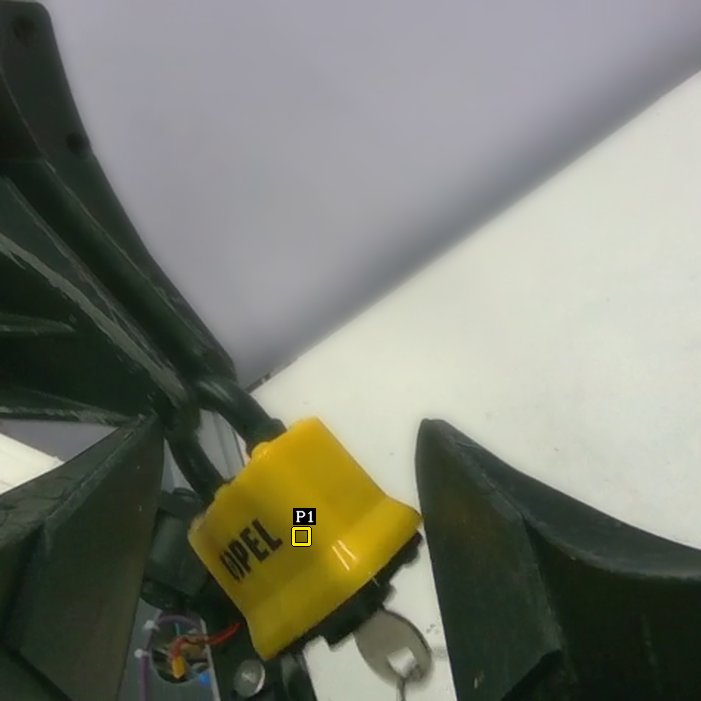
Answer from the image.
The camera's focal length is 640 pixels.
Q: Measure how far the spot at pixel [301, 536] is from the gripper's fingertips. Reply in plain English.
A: 24 millimetres from the fingertips.
